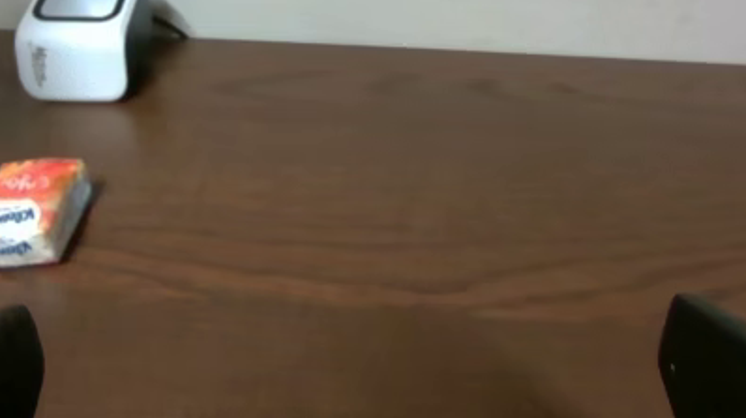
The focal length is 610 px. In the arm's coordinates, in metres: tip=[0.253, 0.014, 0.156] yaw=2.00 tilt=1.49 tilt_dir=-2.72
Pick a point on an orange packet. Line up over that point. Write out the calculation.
Orange packet: at (21, 214)
Spot straight below the gripper: below the image
Error right in the image ≈ -0.171 m
Error up in the image ≈ 0.197 m
Image right, in the arm's axes = (cos(yaw), sin(yaw)) = (cos(2.00), sin(2.00)) = (-0.416, 0.909)
Image up, in the arm's axes = (-sin(yaw), cos(yaw)) = (-0.909, -0.416)
Move = error right · image right + error up · image up = -0.171 · (-0.416, 0.909) + 0.197 · (-0.909, -0.416) = (-0.108, -0.237) m
Goal = tip + move = (0.253, 0.014) + (-0.108, -0.237) = (0.145, -0.223) m
Length of the move = √((-0.108)² + (-0.237)²) = 0.260 m
Lined up before the move (within 0.02 m)? 0.260 ≥ 0.02, so no
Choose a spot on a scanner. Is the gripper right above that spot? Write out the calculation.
Scanner: at (87, 29)
Spot straight below the gripper: below the image
Error right in the image ≈ -0.199 m
Error up in the image ≈ 0.389 m
Image right, in the arm's axes = (cos(yaw), sin(yaw)) = (cos(2.00), sin(2.00)) = (-0.416, 0.909)
Image up, in the arm's axes = (-sin(yaw), cos(yaw)) = (-0.909, -0.416)
Move = error right · image right + error up · image up = -0.199 · (-0.416, 0.909) + 0.389 · (-0.909, -0.416) = (-0.271, -0.343) m
Goal = tip + move = (0.253, 0.014) + (-0.271, -0.343) = (-0.018, -0.329) m
Length of the move = √((-0.271)² + (-0.343)²) = 0.437 m
Lined up (within 0.02 m)? 0.437 ≥ 0.02, so no
